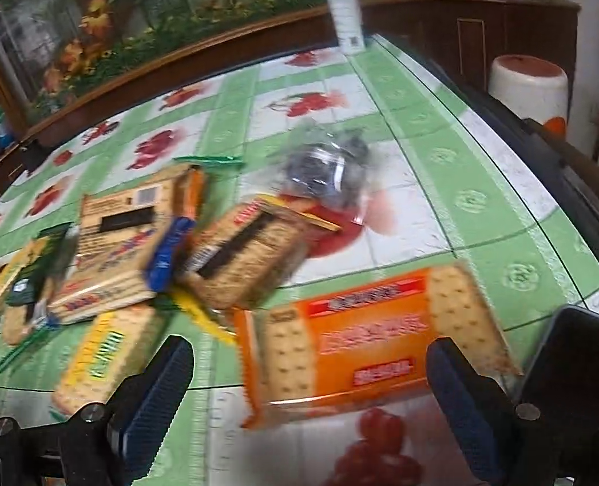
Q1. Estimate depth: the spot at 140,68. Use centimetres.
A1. 109.0

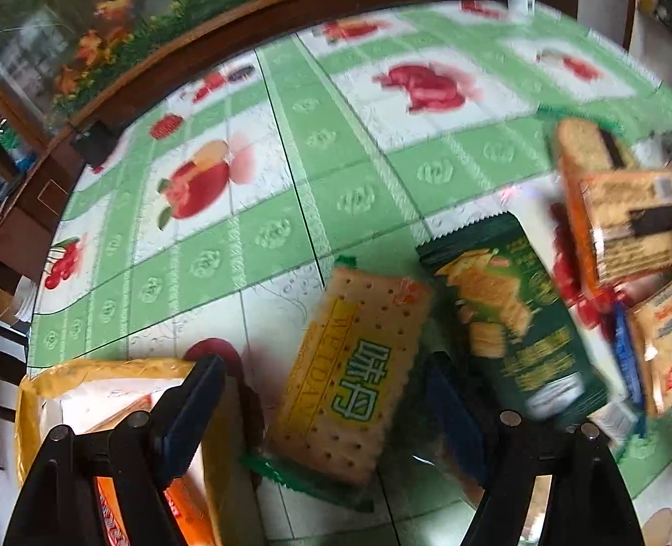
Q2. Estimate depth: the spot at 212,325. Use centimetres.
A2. 15.9

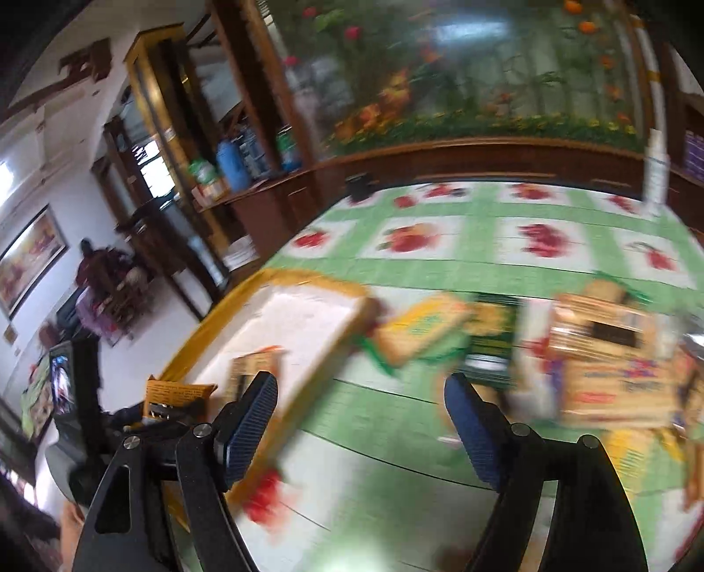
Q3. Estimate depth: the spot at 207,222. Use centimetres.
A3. 187.3

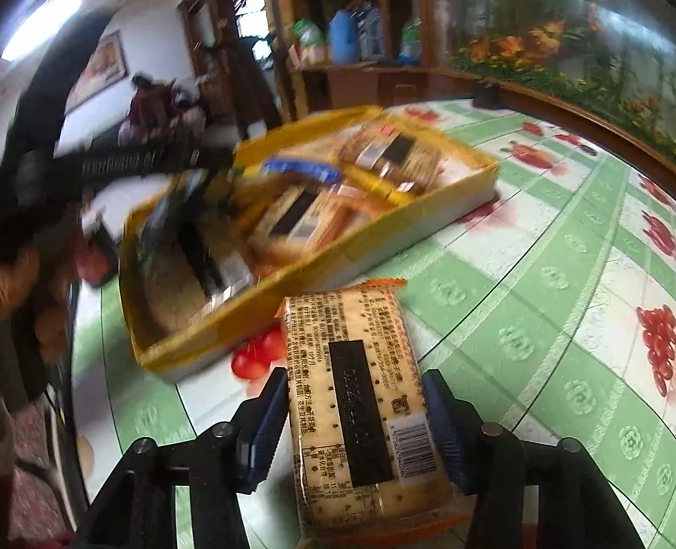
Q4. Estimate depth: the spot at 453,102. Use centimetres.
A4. 47.5

